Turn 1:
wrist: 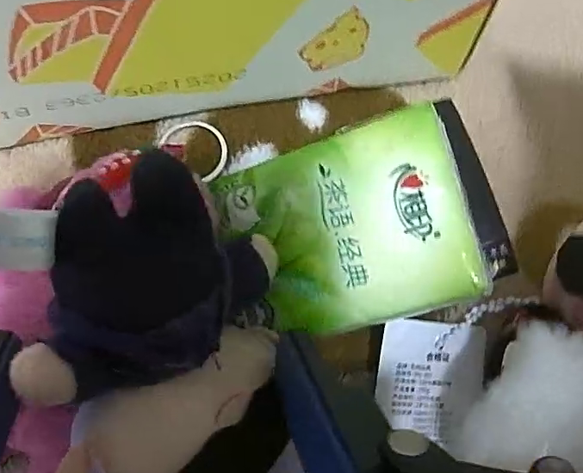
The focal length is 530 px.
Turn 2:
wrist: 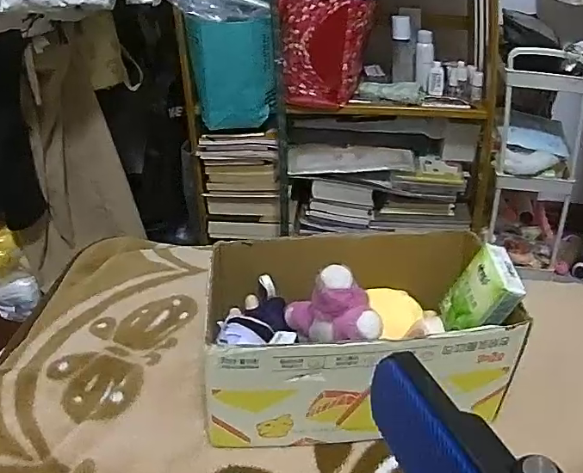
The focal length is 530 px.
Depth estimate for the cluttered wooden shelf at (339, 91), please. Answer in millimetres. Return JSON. {"value_mm": 1103}
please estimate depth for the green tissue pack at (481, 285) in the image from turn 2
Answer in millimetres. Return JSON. {"value_mm": 393}
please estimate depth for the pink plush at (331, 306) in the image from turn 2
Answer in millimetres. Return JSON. {"value_mm": 368}
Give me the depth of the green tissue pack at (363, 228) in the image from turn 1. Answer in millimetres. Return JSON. {"value_mm": 136}
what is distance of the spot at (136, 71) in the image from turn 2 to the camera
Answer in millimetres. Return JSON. {"value_mm": 1171}
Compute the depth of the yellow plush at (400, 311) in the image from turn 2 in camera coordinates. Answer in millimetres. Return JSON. {"value_mm": 470}
